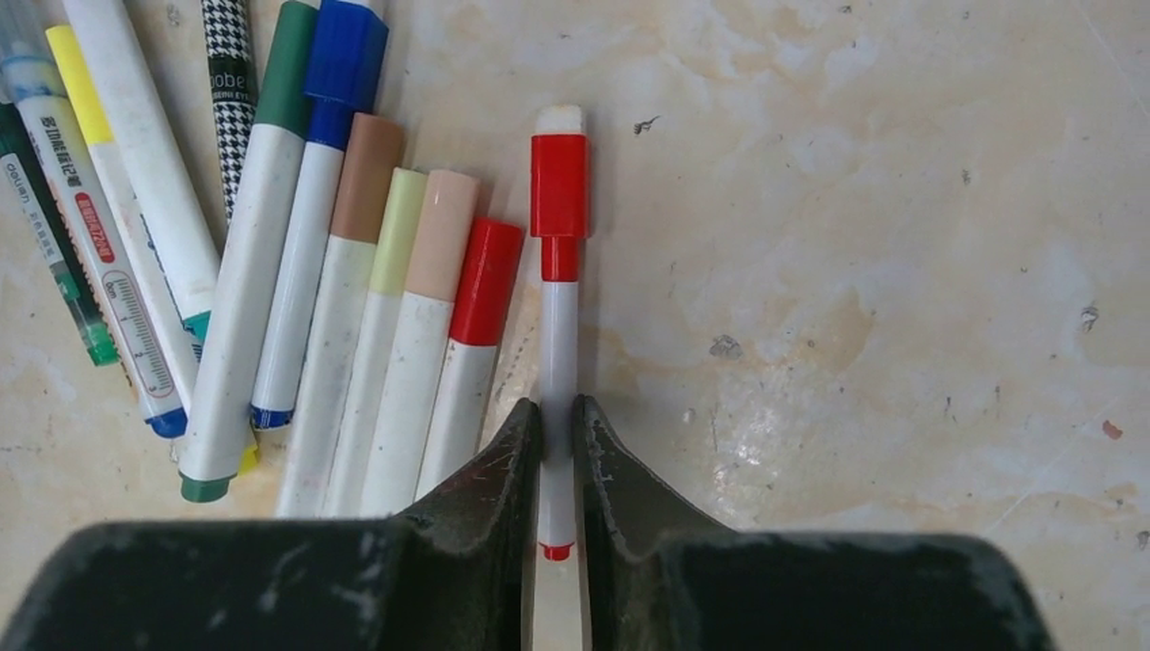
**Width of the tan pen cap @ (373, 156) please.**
1.1 cm.

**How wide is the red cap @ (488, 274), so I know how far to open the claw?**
1.3 cm.

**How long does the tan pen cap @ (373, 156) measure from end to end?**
3.0 cm.

